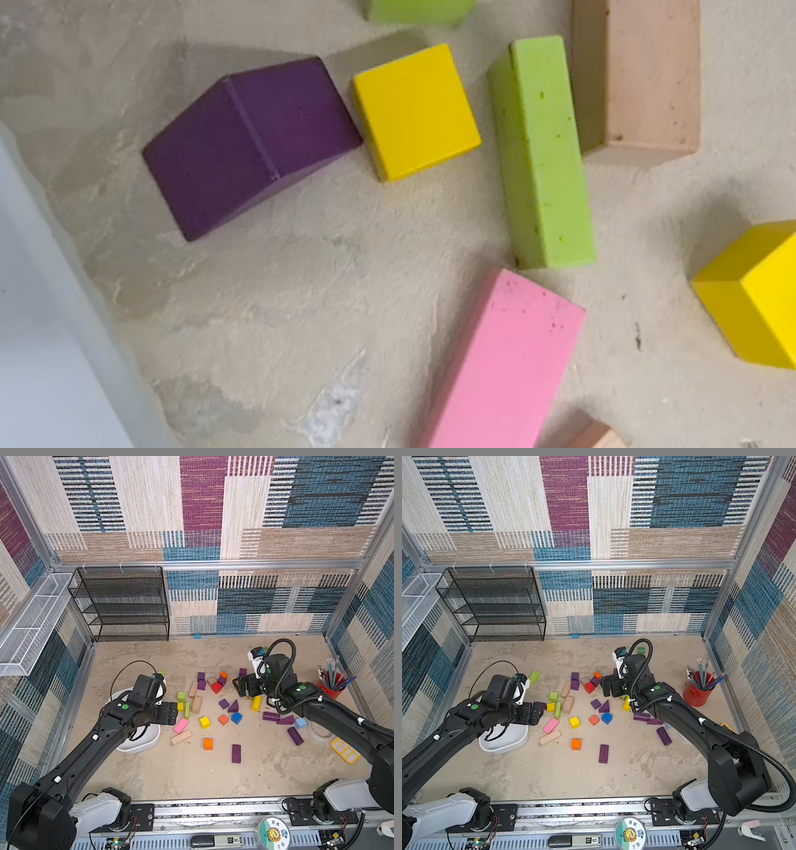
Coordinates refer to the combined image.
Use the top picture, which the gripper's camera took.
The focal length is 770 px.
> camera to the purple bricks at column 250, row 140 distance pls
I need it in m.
0.196 meters or so.
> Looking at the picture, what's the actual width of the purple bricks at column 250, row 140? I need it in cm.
3.0 centimeters
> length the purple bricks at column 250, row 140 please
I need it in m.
It measures roughly 0.056 meters.
